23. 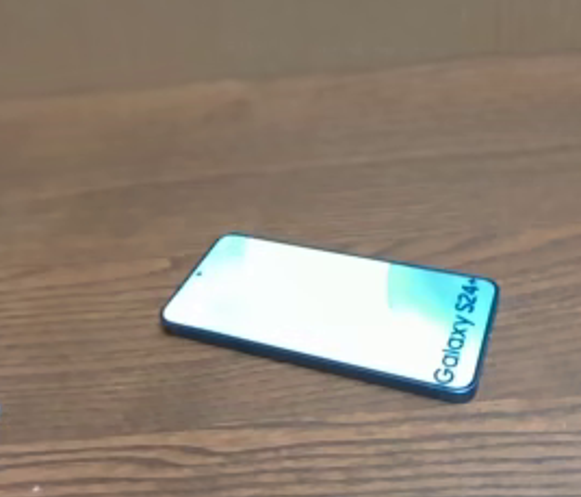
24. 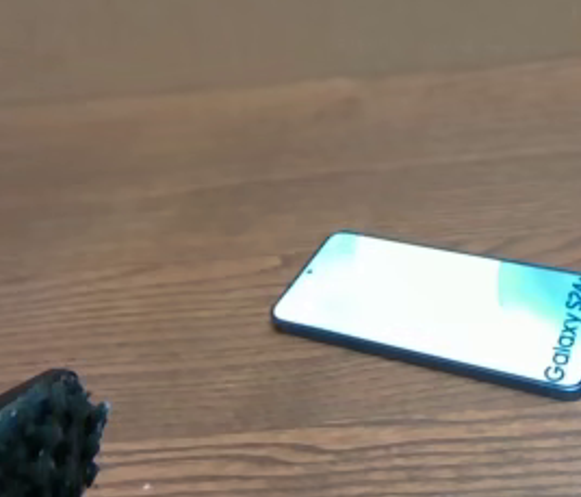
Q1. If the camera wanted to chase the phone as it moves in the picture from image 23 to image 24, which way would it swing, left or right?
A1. Right.

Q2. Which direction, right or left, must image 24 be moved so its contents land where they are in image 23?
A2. Left.

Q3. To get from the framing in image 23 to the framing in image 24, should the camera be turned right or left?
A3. Left.

